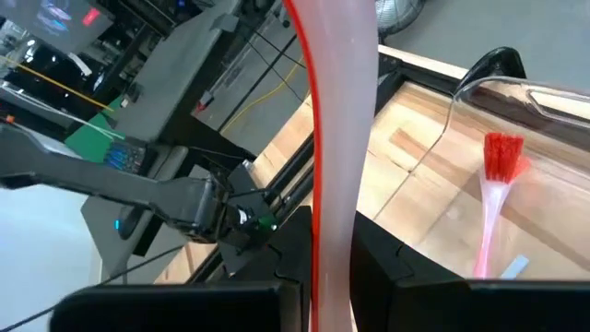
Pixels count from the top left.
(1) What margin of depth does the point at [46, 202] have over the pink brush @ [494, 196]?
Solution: about 2.44 m
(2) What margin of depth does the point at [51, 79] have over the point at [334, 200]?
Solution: about 2.56 m
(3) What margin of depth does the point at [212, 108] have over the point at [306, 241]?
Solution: about 3.02 m
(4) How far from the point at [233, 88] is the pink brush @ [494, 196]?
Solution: about 2.96 m
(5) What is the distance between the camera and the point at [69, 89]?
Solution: about 2.69 m
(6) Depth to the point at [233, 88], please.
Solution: about 2.99 m
